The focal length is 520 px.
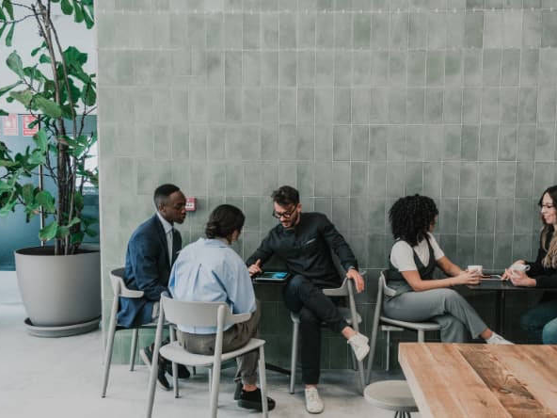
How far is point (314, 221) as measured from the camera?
3587 millimetres

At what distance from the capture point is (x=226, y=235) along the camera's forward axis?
2.86 metres

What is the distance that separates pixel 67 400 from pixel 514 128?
3525 millimetres

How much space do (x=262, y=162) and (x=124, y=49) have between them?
1292 mm

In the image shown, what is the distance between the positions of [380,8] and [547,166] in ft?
5.38

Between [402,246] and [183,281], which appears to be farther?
[402,246]

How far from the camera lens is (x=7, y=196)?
470cm

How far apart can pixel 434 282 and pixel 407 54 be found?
1.63 metres

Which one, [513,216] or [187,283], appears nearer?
[187,283]

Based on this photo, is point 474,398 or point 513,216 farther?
point 513,216

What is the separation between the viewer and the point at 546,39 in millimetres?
3576

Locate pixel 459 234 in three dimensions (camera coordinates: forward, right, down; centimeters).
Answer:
(371, 132, 19)

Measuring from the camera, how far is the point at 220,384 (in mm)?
3532

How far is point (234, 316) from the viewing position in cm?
255

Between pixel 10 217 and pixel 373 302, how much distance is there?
5.30 metres

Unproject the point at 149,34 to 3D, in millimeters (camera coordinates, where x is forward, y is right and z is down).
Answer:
(3772, -935, -1264)

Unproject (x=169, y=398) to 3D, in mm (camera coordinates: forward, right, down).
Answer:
(3331, -695, 1214)

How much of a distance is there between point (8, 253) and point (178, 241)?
454 centimetres

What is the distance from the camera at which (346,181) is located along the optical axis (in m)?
3.74

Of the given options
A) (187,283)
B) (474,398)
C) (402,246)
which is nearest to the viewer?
(474,398)

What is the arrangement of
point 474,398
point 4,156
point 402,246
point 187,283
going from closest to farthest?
point 474,398
point 187,283
point 402,246
point 4,156

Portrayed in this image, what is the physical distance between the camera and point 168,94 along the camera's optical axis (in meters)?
3.81

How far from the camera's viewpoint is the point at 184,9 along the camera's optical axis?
12.3 ft
